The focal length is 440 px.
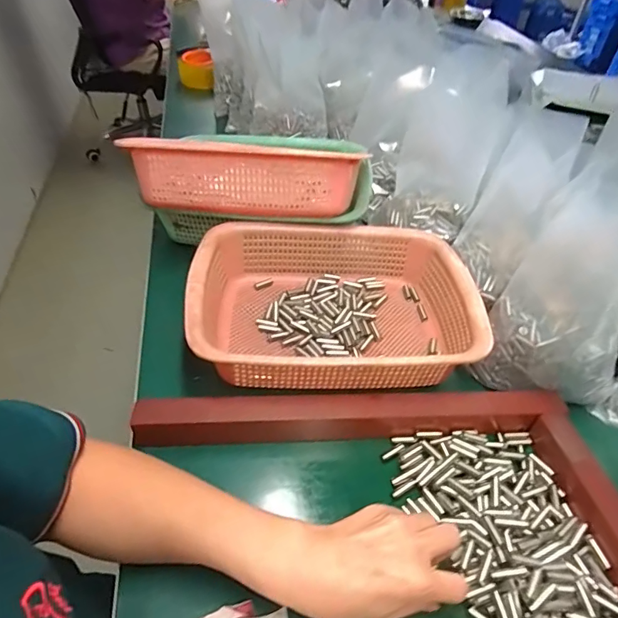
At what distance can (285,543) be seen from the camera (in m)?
0.292

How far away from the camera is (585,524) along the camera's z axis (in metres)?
0.362

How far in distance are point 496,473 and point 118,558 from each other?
31.0cm

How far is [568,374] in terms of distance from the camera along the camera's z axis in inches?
16.24

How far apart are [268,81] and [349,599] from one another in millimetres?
697

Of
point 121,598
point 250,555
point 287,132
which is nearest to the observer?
point 250,555

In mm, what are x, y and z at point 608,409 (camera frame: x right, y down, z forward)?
(317, 105, 457)

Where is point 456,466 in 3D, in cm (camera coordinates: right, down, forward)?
(13.4, 14.2, 39.8)

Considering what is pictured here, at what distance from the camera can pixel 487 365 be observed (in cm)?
46.2

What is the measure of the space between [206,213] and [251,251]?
0.070 meters

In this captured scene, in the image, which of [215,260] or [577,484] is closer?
[577,484]

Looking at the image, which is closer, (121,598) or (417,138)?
(121,598)

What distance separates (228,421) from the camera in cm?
38.7

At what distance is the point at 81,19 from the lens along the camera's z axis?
1931 mm

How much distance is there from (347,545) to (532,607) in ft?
0.481

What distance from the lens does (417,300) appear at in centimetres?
55.7

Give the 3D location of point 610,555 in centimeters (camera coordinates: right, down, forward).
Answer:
(24.1, 19.6, 34.6)

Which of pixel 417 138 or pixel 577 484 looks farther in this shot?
pixel 417 138

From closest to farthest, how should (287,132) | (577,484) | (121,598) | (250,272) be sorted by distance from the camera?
(121,598)
(577,484)
(250,272)
(287,132)

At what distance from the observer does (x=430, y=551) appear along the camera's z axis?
0.297m

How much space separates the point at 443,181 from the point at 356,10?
0.518 metres

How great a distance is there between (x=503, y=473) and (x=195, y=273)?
1.142 feet

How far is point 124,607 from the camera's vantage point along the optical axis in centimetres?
31.6
